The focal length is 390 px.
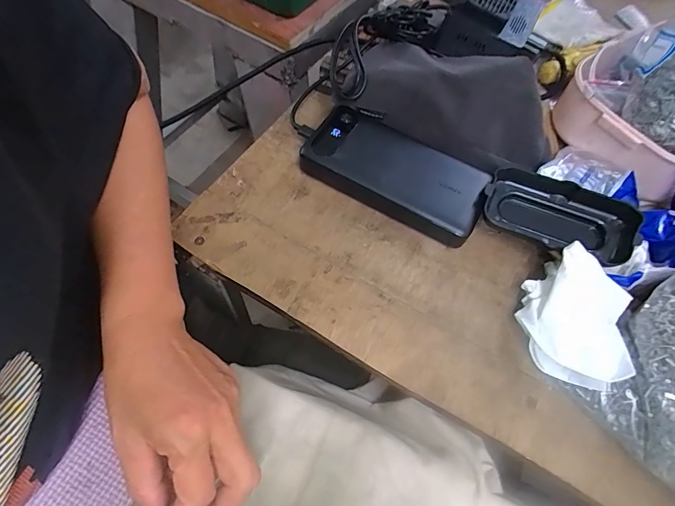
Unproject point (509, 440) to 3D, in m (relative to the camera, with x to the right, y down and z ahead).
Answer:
(0.114, 0.124, 0.260)

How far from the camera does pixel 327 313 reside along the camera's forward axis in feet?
0.956

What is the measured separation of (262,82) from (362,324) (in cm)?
42.6

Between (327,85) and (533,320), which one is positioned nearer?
(533,320)

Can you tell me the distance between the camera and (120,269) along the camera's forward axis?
24.9cm

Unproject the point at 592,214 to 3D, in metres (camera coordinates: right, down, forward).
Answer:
(0.202, -0.030, 0.312)

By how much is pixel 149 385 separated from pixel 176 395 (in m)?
0.017

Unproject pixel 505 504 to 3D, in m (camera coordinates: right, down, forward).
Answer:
(0.118, 0.176, 0.276)

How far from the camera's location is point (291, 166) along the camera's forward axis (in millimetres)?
351

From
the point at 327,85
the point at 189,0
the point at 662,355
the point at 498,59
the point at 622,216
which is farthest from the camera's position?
the point at 189,0

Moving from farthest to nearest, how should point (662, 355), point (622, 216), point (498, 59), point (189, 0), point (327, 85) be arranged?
point (189, 0)
point (327, 85)
point (498, 59)
point (622, 216)
point (662, 355)

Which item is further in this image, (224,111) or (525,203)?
(224,111)

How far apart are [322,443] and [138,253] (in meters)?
0.181

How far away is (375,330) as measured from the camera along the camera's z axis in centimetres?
28.8

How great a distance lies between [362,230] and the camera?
0.326 metres

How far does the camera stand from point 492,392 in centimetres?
27.3

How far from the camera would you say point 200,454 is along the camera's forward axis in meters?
0.213

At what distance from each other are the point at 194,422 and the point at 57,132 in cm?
17.2

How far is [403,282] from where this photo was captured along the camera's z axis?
306 millimetres

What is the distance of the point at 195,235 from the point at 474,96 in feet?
0.848

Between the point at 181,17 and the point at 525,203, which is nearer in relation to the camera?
the point at 525,203

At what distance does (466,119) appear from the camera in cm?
33.6

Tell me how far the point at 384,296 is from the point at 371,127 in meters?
0.154
